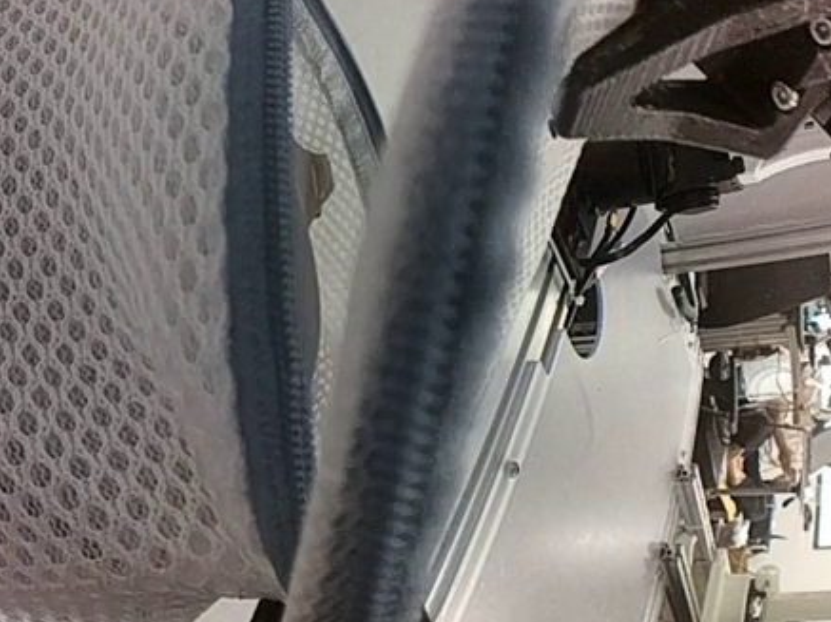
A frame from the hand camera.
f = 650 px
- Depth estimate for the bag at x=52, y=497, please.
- 103 millimetres.
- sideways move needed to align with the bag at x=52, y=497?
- Left by 53 millimetres.
